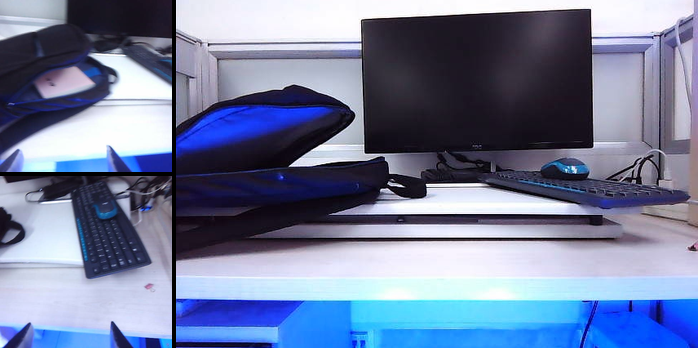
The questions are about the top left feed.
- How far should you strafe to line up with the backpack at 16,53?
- 16.4cm to the left
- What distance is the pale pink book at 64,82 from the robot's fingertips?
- 38.8cm
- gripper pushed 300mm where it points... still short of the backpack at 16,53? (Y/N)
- Y
